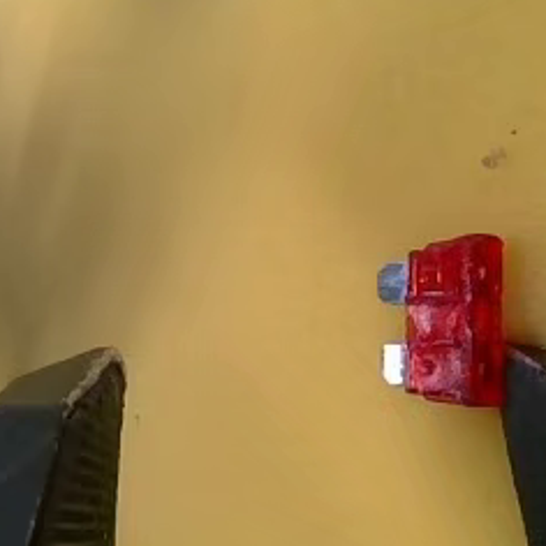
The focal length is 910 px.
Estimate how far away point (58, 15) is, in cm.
20.6
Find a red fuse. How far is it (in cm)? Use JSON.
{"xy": [447, 359], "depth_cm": 10.0}
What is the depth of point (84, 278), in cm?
18.7
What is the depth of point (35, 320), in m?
0.209
